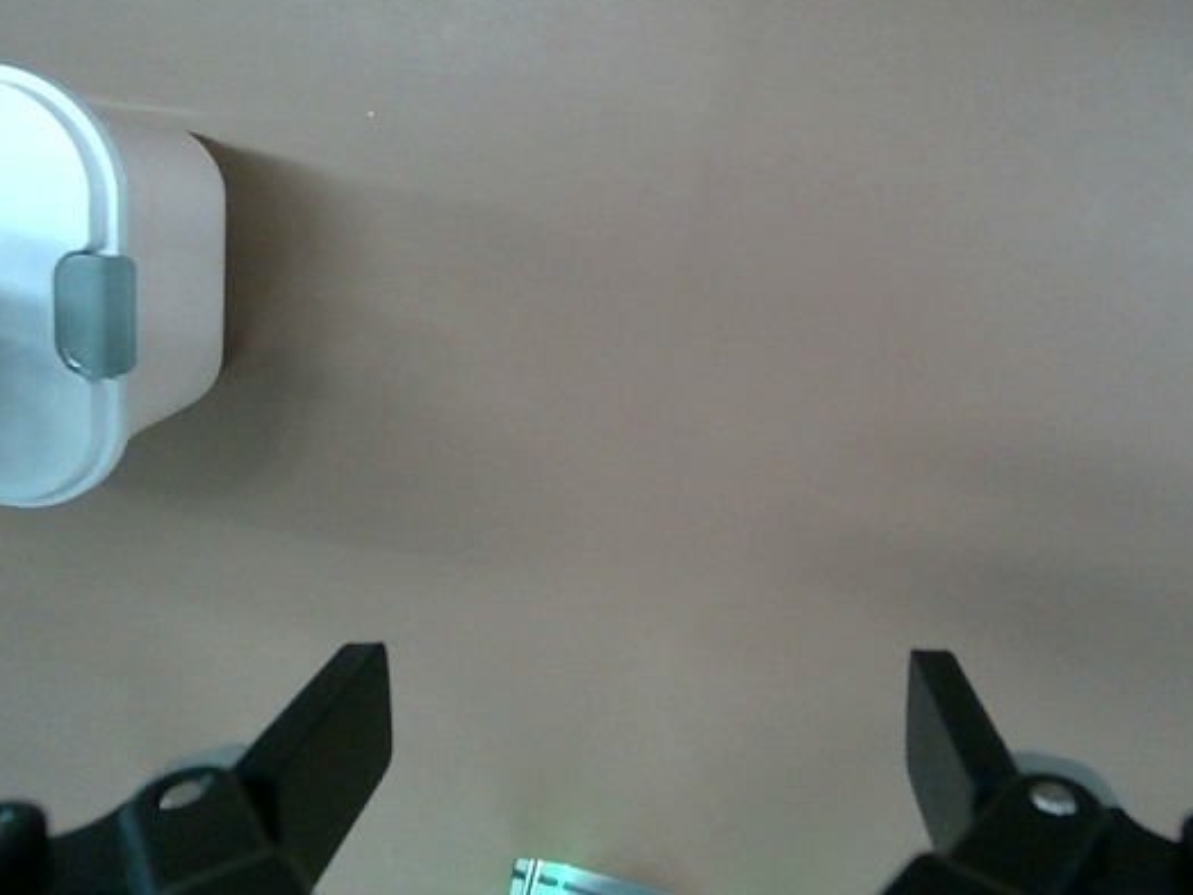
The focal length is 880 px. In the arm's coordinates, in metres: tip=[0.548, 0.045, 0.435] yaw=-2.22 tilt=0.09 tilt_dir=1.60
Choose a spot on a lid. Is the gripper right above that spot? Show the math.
Lid: pixel (55, 233)
Spot straight below the gripper: (740, 328)
Offset right in the picture ≈ -0.337 m
Offset up in the picture ≈ 0.072 m
Picture right, in the arm's axes = (cos(yaw), sin(yaw)) = (cos(-2.22), sin(-2.22)) = (-0.605, -0.797)
Picture up, in the arm's axes = (-sin(yaw), cos(yaw)) = (0.797, -0.605)
Move = offset right · picture right + offset up · picture up = -0.337 · (-0.605, -0.797) + 0.072 · (0.797, -0.605) = (0.261, 0.225) m
Goal = tip + move = (0.548, 0.045) + (0.261, 0.225) = (0.809, 0.270) m
Distance to move = √(0.261² + 0.225²) = 0.345 m
Lined up (within 0.02 m)? 0.345 ≥ 0.02, so no
